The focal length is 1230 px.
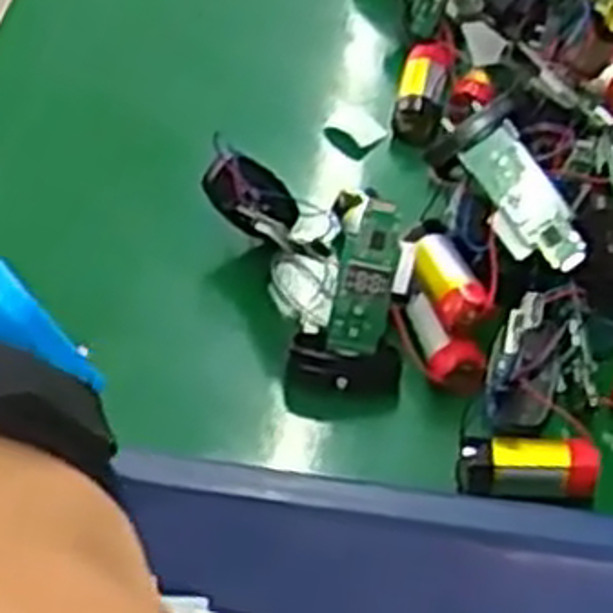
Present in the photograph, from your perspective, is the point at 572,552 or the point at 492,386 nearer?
the point at 572,552

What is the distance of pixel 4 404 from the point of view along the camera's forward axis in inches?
8.28

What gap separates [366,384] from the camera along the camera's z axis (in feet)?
1.165

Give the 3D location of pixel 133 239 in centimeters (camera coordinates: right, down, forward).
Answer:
(-5.7, -2.2, 40.8)

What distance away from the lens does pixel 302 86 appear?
0.443 m

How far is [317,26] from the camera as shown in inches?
17.88

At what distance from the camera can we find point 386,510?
0.958 feet

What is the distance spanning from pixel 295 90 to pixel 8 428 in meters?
0.256

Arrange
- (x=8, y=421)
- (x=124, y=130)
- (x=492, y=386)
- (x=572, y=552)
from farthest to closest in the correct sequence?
(x=124, y=130) > (x=492, y=386) > (x=572, y=552) > (x=8, y=421)

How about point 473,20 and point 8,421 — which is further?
point 473,20

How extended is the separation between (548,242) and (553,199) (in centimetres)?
1.2

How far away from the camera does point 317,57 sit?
447 mm

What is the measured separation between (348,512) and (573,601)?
0.058 m

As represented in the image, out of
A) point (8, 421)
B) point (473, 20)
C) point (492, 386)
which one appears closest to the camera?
point (8, 421)

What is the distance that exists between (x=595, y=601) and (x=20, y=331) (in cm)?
15.0

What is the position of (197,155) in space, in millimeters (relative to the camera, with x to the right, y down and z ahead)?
(-38, -53, 434)

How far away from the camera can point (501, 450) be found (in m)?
0.327

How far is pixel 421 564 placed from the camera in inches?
11.54

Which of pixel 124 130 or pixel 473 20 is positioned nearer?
pixel 473 20

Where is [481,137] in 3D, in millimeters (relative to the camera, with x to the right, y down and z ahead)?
(49, -47, 339)

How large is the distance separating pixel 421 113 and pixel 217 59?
0.288 feet

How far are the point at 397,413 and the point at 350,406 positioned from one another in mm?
14

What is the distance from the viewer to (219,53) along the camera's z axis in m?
0.453
